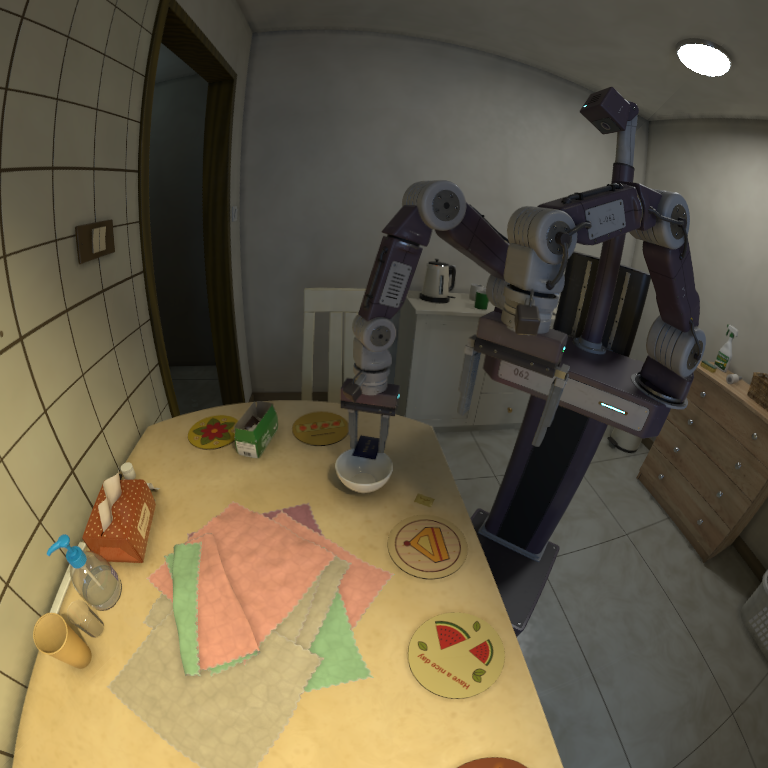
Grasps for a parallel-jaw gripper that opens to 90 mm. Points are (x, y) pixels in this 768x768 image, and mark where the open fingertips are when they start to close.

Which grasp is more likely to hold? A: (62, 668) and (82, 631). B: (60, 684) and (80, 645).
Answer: A

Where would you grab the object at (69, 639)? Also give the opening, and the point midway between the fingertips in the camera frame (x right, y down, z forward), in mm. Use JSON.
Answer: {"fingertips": [[61, 668], [80, 629]], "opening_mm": 82, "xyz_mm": [-475, 401, 266]}

